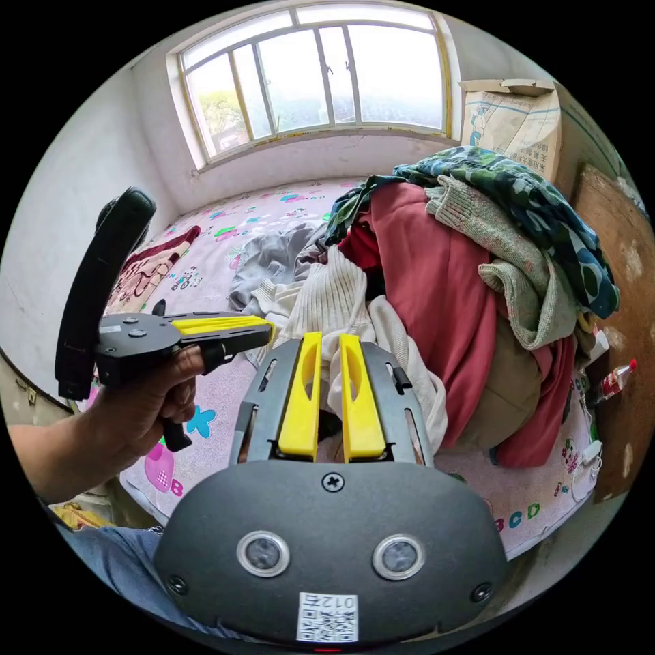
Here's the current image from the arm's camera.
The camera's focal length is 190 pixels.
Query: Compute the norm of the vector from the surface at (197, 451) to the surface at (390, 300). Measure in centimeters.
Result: 64.9 cm.
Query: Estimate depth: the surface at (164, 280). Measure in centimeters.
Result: 98.4 cm.
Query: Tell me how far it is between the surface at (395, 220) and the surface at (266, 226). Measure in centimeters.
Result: 112.0 cm.
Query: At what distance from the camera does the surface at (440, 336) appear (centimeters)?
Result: 28.7 cm.
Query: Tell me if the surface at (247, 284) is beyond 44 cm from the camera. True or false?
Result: True.
